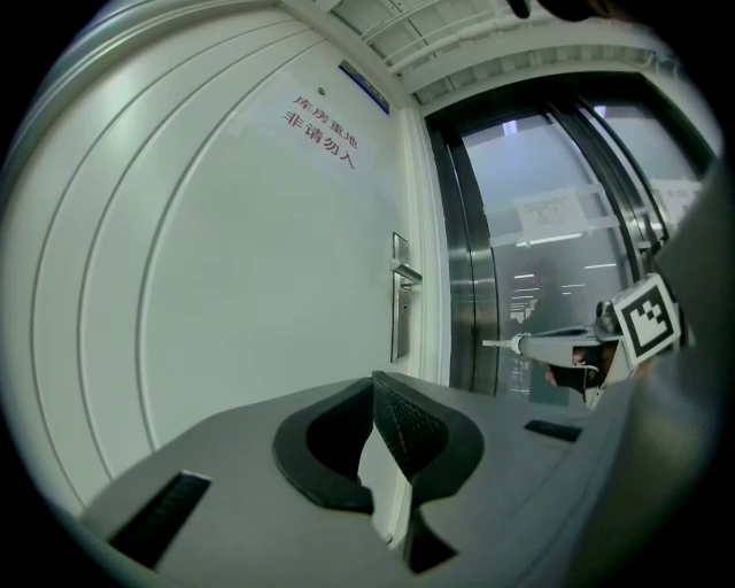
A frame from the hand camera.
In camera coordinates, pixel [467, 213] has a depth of 79.0 cm.
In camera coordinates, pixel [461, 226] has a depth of 74.6 cm.
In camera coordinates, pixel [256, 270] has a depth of 19.5 cm.
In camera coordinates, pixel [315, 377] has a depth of 24.3 cm.
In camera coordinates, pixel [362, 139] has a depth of 37.7 cm.
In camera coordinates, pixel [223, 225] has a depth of 16.3 cm.
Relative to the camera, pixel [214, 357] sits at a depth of 14.8 cm.
